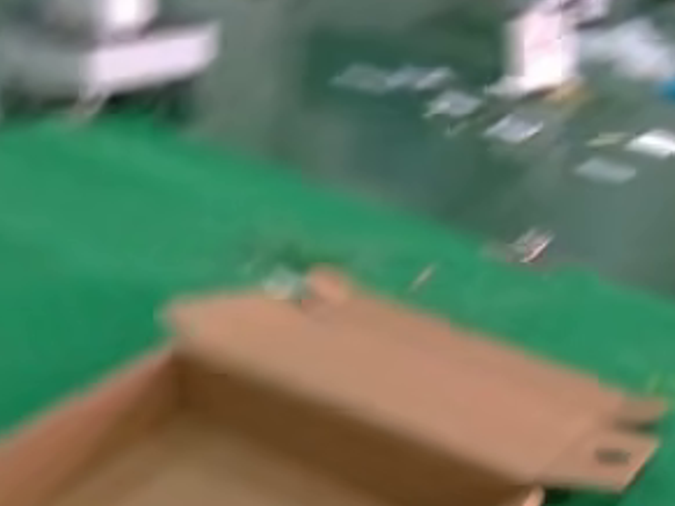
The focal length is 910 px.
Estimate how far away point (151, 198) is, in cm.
85.0
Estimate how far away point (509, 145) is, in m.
3.505
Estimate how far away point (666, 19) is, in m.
5.474
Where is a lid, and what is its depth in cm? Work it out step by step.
Pixel: (467, 395)
Opposite edges: (211, 297), (645, 461)
Size in the image = √((645 - 211)² + (461 - 297)²) = 464 px
True size ≈ 32.1 cm
Distance = focal length · true size / size in the image = 910 · 32.1 / 464 = 63.0 cm
